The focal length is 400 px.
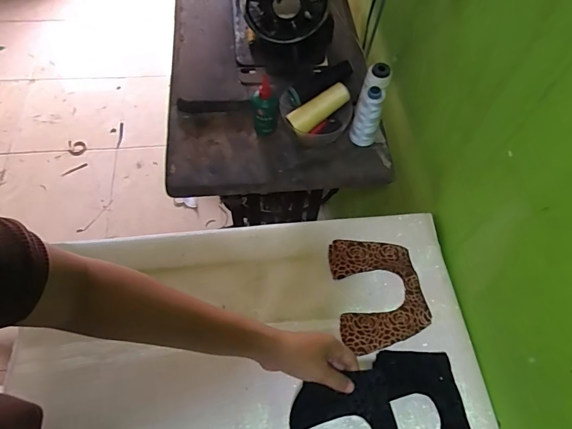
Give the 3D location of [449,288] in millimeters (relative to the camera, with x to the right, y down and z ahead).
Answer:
(239, 109, 579)

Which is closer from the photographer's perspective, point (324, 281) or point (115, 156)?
point (324, 281)

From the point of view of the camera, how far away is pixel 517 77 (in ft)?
1.392

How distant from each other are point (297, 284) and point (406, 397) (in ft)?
0.670

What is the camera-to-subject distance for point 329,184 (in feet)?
2.272

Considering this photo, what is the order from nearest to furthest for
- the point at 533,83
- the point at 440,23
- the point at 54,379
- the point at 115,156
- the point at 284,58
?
the point at 533,83
the point at 54,379
the point at 440,23
the point at 284,58
the point at 115,156

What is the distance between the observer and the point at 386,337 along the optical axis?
21.54 inches

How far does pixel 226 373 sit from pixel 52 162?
1.350m

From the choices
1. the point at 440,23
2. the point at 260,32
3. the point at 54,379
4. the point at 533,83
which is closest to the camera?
the point at 533,83

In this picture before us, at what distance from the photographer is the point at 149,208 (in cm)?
145.7

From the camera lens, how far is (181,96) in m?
0.745

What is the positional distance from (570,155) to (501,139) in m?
0.110

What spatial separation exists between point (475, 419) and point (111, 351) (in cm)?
47.1

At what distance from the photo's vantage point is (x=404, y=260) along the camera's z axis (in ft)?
1.936

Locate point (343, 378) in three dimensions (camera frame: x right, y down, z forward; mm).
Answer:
(65, 185, 452)

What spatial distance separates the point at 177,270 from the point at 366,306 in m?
0.274

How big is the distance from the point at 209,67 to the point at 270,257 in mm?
411

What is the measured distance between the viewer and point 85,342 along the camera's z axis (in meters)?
0.534

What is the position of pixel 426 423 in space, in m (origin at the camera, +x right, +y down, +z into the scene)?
(0.176, 0.262, 0.497)

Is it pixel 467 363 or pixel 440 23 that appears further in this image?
pixel 440 23

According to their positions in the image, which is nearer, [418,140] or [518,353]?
[518,353]

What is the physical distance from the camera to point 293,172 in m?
0.687

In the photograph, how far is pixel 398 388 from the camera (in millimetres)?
502
